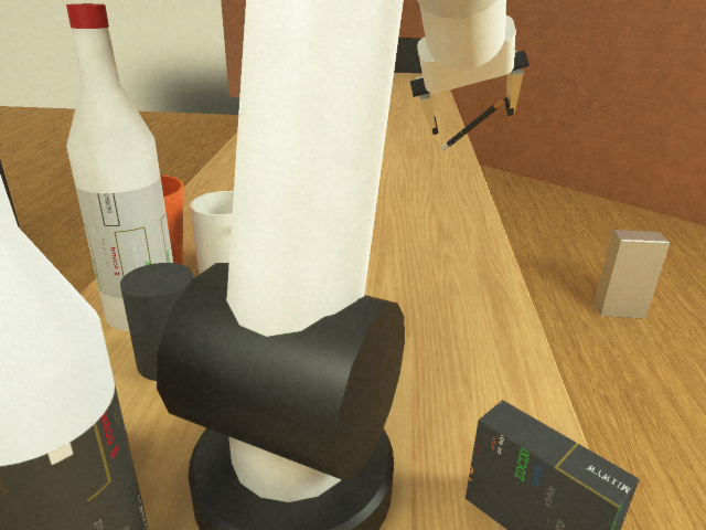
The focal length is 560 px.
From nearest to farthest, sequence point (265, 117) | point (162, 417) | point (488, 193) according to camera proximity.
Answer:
point (265, 117) < point (162, 417) < point (488, 193)

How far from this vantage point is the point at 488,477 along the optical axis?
38.0 cm

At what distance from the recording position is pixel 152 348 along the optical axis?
49.2 cm

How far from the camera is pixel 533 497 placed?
1.165 ft

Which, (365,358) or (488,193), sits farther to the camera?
(488,193)

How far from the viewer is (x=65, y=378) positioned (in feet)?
0.77

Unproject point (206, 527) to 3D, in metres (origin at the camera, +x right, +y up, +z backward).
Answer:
(-0.092, -0.164, -0.354)

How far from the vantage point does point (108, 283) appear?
55.1cm

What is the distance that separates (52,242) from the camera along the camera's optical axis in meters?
2.62

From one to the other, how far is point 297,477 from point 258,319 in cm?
11.0

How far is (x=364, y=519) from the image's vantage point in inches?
13.82

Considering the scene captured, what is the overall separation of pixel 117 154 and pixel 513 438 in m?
0.39

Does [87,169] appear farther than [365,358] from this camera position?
Yes

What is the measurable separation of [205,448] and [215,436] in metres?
0.01

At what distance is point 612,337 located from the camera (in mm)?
2032

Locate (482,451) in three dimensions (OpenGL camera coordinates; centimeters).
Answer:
(8.6, -12.4, -37.5)

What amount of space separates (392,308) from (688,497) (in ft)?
4.84

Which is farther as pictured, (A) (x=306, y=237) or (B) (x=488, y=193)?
(B) (x=488, y=193)

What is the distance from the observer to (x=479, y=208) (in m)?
0.89

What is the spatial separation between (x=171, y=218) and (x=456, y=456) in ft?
1.31

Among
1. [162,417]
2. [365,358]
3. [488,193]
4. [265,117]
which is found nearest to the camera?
[265,117]

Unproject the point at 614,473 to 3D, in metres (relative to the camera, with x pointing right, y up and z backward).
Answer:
(0.154, -0.122, -0.331)

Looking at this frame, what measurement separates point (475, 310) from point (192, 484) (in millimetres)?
364
